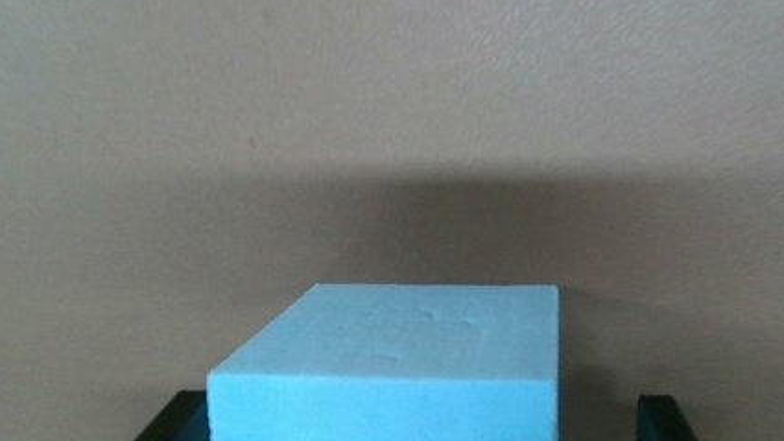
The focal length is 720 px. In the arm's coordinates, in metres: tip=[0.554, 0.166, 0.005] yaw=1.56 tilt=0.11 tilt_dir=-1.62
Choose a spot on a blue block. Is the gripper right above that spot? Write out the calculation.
Blue block: at (386, 427)
Going straight down, the gripper lands at: (429, 409)
Offset right in the picture ~ 0.002 m
Offset up in the picture ~ 0.019 m (measured in the arm's xy plane; from this camera angle, the point appears below the landing spot)
Picture right, in the arm's axes = (cos(yaw), sin(yaw)) = (cos(1.56), sin(1.56)) = (0.011, 1.000)
Picture up, in the arm's axes = (-sin(yaw), cos(yaw)) = (-1.000, 0.011)
Move = offset right * picture right + offset up * picture up = 0.002 * (0.011, 1.000) + 0.019 * (-1.000, 0.011) = (-0.019, 0.002) m
Target = tip + move = (0.554, 0.166) + (-0.019, 0.002) = (0.535, 0.168) m
Length of the move = sqrt((-0.019)**2 + 0.002**2) = 0.019 m
Lined up (within 0.02 m)? 0.019 < 0.02, so yes
